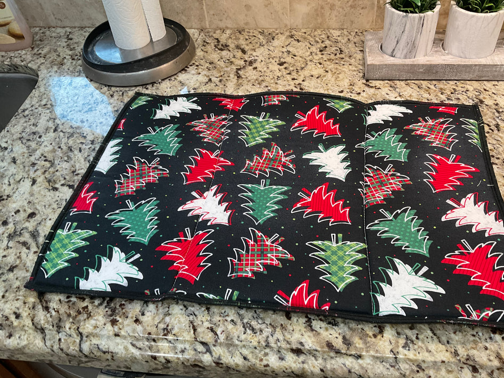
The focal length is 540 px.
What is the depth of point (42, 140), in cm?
83.3
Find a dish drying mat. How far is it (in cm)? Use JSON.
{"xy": [294, 210], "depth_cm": 69.7}
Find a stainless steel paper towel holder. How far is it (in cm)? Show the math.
Pixel: (138, 59)
Edge pixels: (83, 62), (195, 51)
Size in pixels = sqrt((195 - 83)^2 + (62 - 51)^2) = 113 px
Physical size ≈ 19.4 cm
Depth = focal length * physical size / size in pixels = 540 * 19.4 / 113 = 92.7 cm
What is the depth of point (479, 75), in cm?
89.0
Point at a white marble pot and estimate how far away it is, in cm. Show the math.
Pixel: (472, 32)
Edge pixels: (443, 42), (502, 23)
Size in pixels = sqrt((502 - 443)^2 + (42 - 23)^2) = 62 px
Physical size ≈ 9.8 cm
Depth = focal length * physical size / size in pixels = 540 * 9.8 / 62 = 85.4 cm
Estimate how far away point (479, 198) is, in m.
0.699
